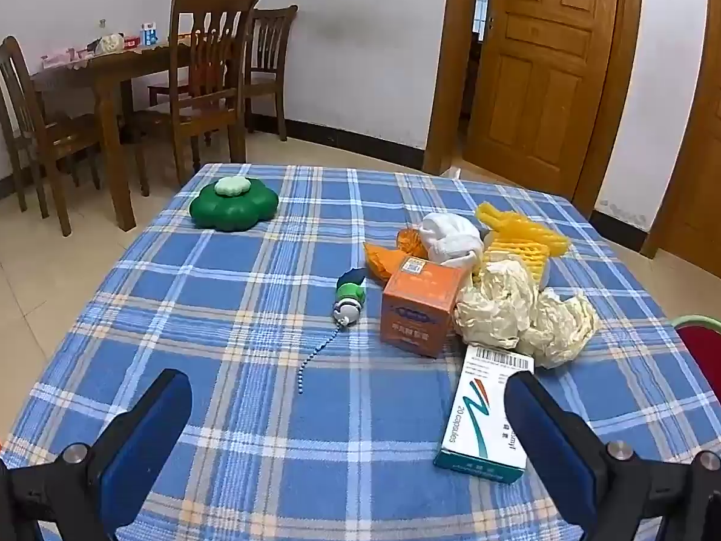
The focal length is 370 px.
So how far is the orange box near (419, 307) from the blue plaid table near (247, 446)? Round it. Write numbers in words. thirteen centimetres
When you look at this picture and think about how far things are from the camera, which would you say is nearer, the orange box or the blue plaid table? the blue plaid table
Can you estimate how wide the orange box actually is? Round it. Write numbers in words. five centimetres
